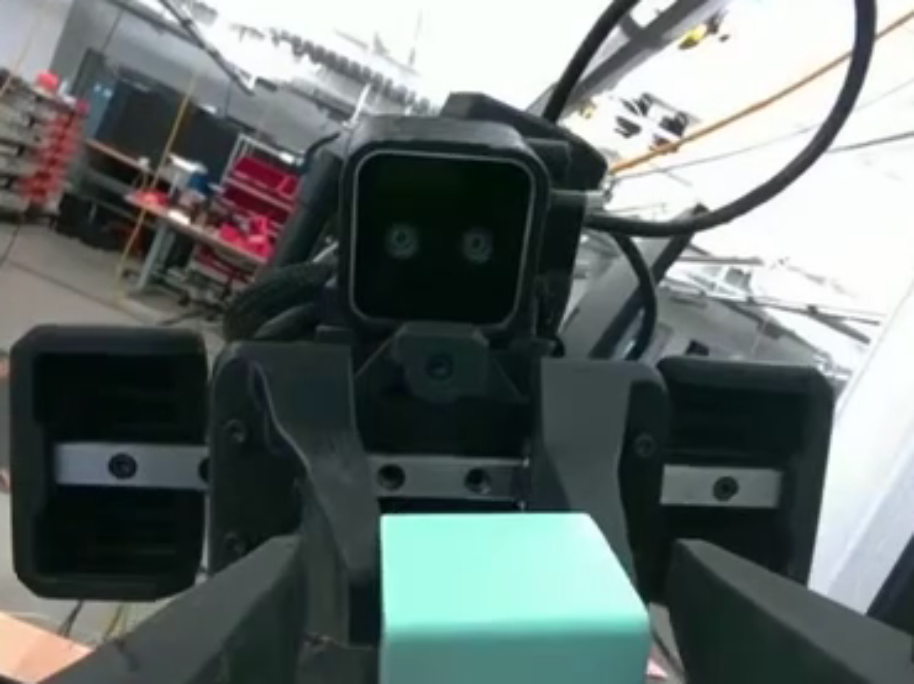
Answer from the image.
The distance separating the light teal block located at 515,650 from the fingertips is 0.024m.
